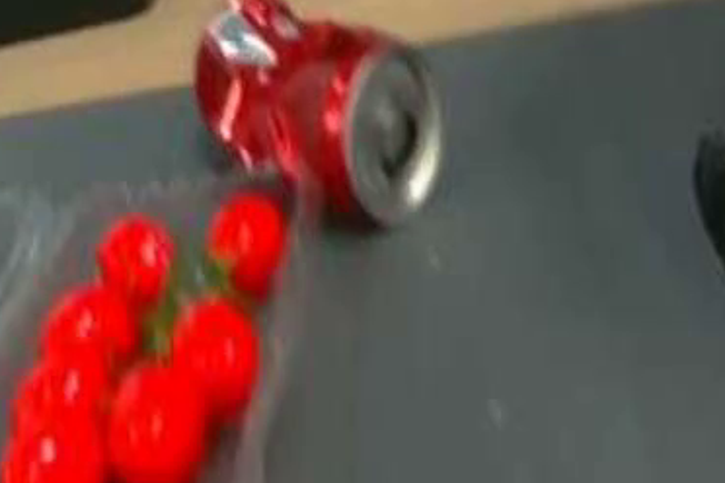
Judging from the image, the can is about 0.123 m long.
